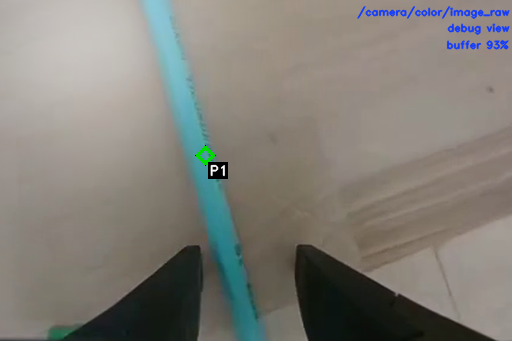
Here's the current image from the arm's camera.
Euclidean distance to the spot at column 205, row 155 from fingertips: 0.031 metres
